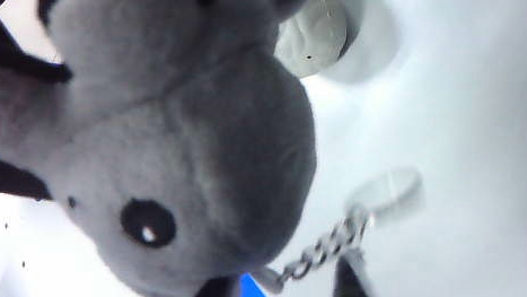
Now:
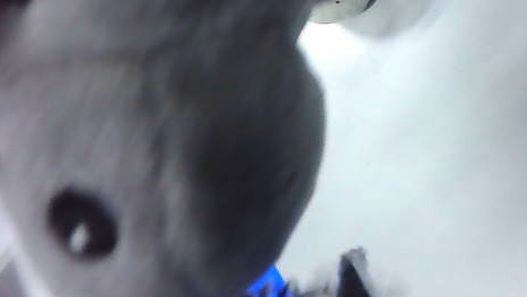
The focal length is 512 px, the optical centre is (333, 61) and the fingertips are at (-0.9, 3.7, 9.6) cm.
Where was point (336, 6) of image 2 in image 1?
[309, 60]
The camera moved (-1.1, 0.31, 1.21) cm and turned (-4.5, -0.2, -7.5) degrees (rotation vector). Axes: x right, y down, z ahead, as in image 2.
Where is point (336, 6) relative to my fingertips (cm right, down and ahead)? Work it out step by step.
Same point in image 1: (309, 60)
Lens distortion: small
Without the rotation = (309, 60) rotated by (4.5, 0.2, 7.5) degrees = (314, 17)
Disparity in x = 314 − 336 = -22 px
Pixels from centre = 314 − 333 = -19 px
Depth = (focal length × move right − pixels from centre × move ahead) / disparity = (512 × (-1.1) − (-19) × 1.21) / (-22) = (-563.2 − (-22.99)) / (-22) = -540.21 / (-22) = 24.6 cm
Right of the camera = (x − centre x) × depth / focal length = (336 − 333) × 24.6 / 512 = 0.1 cm
Down from the camera = (y − centre y) × depth / focal length = (6 − 61) × 24.6 / 512 = -2.6 cm
Offset = (right, down, depth) − fingertips = (0.1, -2.6, 24.6) − (-0.9, 3.7, 9.6) = (1.0, -6.3, 15.0) cm
Is that point where the fingertips would close? no
